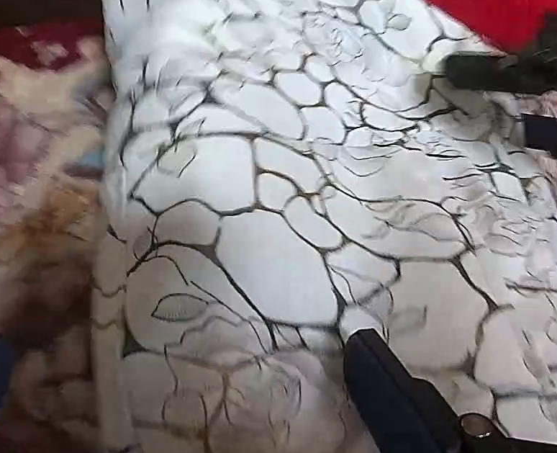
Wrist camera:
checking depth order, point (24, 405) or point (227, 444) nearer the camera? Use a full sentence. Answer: Of point (24, 405) and point (227, 444), the shallower in depth is point (227, 444).
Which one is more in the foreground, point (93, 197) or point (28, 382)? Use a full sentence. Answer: Of point (28, 382) and point (93, 197), the one nearer the lens is point (28, 382).
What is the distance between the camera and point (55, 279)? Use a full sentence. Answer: The camera's distance to point (55, 279) comes out to 17 cm.
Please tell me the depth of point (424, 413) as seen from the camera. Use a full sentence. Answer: The distance between the lens and point (424, 413) is 9 cm.
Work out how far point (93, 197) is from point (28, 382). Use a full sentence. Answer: Going straight from point (93, 197) to point (28, 382) covers 9 cm.
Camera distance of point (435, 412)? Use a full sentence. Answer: In camera coordinates, point (435, 412) has a depth of 9 cm.
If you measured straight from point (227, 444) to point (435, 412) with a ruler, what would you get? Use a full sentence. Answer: Point (227, 444) and point (435, 412) are 5 cm apart.
